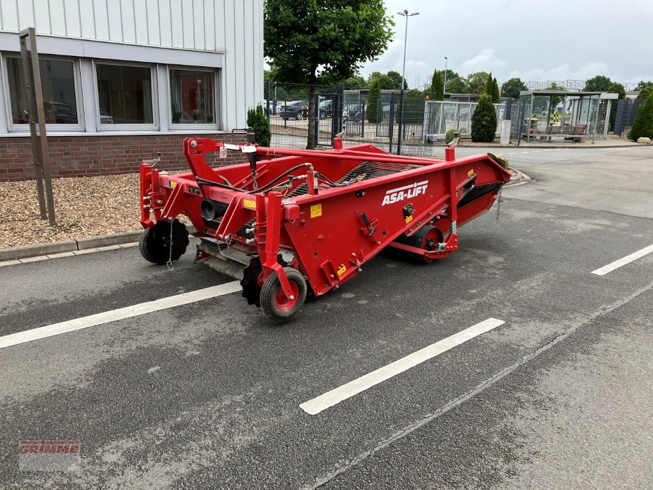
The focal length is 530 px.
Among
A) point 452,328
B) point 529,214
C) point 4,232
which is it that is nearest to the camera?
point 452,328

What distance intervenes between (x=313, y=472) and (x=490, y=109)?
24.4 metres

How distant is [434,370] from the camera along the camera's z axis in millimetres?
3682

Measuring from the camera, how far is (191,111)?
1188cm

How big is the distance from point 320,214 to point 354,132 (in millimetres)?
12401

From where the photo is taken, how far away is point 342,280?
4.70 metres

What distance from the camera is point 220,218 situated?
511cm

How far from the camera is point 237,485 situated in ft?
8.43

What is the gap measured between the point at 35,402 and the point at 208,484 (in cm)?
138

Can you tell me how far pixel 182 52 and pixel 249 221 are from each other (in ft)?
25.1

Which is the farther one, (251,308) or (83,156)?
(83,156)

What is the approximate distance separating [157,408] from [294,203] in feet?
5.87

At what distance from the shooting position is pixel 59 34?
9578mm

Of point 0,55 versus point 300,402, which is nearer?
point 300,402

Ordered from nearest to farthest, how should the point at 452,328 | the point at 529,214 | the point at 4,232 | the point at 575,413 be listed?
1. the point at 575,413
2. the point at 452,328
3. the point at 4,232
4. the point at 529,214

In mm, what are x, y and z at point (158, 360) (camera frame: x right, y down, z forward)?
(-1195, 820, 3768)

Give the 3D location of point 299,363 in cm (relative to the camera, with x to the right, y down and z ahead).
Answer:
(-19, 84, 376)

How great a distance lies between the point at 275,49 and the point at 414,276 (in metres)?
11.7

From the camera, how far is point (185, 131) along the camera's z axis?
38.0 ft

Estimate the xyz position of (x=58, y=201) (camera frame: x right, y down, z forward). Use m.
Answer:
(-4.15, -0.67, 8.21)

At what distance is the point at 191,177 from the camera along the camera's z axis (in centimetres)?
552

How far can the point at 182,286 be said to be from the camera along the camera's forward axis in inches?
206

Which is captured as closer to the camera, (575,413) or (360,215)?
(575,413)
